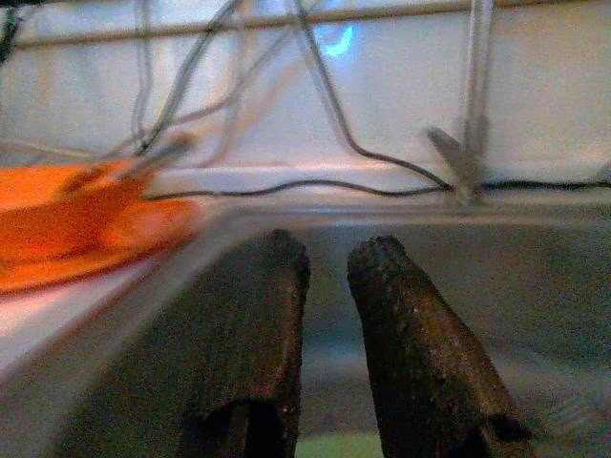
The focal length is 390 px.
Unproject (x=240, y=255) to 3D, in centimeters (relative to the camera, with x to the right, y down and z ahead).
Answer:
(-5.9, 2.9, 34.9)

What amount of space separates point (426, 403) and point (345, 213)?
344 mm

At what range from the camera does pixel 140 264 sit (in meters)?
0.301

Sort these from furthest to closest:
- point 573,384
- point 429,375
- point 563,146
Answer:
point 563,146 > point 573,384 > point 429,375

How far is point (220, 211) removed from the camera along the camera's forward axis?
0.426 meters

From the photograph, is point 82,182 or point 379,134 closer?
point 82,182

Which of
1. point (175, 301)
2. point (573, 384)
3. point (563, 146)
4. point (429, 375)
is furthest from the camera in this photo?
point (563, 146)

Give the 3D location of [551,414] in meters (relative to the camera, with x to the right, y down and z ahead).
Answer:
(0.235, 0.182, 0.361)

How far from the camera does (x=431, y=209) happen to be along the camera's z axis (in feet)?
1.298

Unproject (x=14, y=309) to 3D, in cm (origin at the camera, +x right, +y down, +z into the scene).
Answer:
(-18.5, 5.5, 24.2)

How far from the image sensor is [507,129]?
1.412ft

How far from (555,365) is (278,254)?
1.370 ft

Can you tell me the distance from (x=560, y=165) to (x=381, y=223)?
0.231 m

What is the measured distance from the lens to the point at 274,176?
47.7 cm

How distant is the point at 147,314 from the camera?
0.232m

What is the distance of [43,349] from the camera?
19.9 cm

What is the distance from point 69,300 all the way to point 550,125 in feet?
1.602

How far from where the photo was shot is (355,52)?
1.369 feet

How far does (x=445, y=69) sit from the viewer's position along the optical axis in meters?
0.408

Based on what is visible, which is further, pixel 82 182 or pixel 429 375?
pixel 82 182

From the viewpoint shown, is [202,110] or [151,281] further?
[202,110]

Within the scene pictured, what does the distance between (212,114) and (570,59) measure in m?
0.397

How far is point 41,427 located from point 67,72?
0.471 meters
